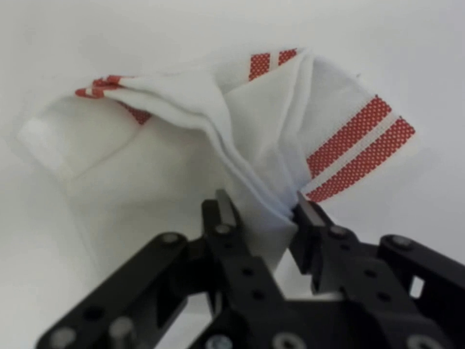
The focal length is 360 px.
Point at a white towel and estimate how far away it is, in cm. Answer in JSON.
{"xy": [260, 125], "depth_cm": 15.7}
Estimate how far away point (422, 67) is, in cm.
16.4
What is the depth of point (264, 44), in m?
0.178
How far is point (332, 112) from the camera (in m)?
0.167
